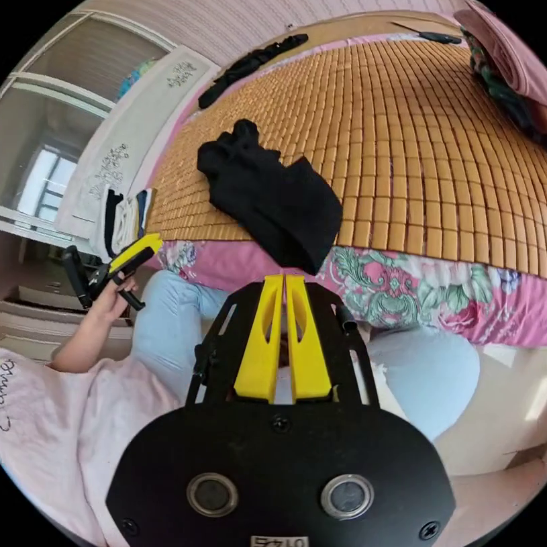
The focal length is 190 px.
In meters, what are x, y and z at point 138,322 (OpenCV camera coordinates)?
(-0.332, 0.118, 0.385)

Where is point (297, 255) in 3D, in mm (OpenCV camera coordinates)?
(35, -26, 267)

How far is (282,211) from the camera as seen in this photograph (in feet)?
0.91

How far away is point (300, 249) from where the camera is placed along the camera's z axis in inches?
10.35

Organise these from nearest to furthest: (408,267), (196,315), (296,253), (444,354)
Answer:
(444,354) < (408,267) < (296,253) < (196,315)

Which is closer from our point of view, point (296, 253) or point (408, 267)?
point (408, 267)

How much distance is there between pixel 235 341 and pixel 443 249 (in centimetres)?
23.4

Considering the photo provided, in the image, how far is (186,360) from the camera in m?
0.33

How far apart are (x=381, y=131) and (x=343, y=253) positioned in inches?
8.61

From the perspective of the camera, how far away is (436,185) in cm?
16.9

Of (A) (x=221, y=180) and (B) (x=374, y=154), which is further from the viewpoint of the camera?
(A) (x=221, y=180)

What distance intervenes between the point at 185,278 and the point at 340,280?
41.1 centimetres

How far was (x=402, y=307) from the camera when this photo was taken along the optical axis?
0.19 meters

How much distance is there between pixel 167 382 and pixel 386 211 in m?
0.42

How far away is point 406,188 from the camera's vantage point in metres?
0.19

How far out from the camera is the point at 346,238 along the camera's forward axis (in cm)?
23.2

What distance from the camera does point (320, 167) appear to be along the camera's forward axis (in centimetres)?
27.4

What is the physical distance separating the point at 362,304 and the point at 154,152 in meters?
1.37

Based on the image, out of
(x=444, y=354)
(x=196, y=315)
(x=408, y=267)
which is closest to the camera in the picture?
(x=444, y=354)

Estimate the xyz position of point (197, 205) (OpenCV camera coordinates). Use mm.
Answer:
(-205, -181, 465)

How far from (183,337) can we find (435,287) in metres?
0.46

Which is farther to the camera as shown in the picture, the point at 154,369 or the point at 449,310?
the point at 154,369

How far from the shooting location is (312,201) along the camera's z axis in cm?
25.1
